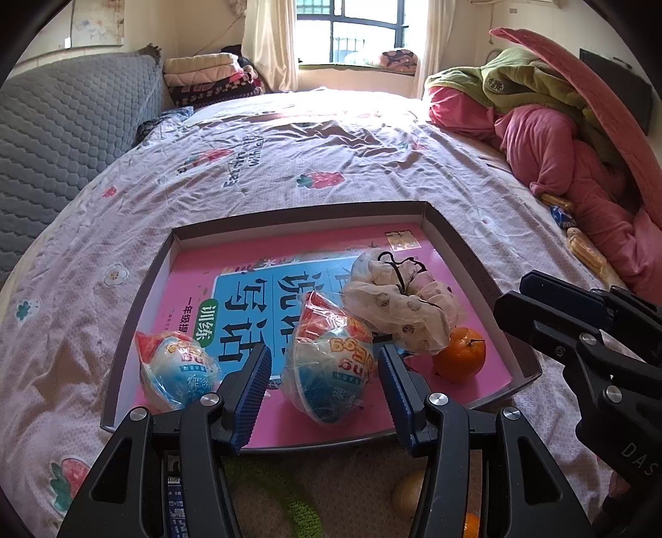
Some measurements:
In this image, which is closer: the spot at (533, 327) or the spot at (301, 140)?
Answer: the spot at (533, 327)
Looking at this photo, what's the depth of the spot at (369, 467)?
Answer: approximately 12.4 centimeters
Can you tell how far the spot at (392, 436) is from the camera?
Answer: approximately 11.2 centimeters
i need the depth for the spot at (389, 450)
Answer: approximately 13.1 centimeters
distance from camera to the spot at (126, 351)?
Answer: approximately 15.2 centimeters
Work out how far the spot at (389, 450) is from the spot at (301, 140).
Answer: approximately 56.8 centimeters
